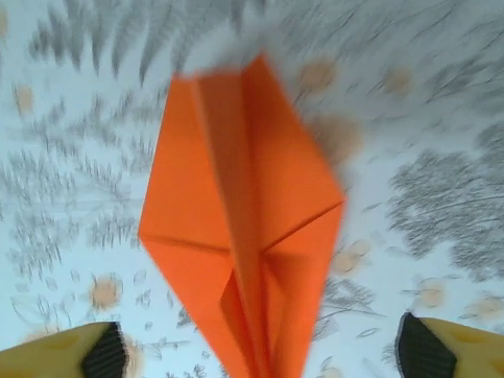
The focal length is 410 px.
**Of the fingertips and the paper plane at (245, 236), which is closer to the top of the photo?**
the paper plane at (245, 236)

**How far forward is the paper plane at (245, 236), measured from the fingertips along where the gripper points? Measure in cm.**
10.4 centimetres

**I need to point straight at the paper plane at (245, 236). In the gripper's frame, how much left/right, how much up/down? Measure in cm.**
0.7 centimetres to the left / 3.9 centimetres down

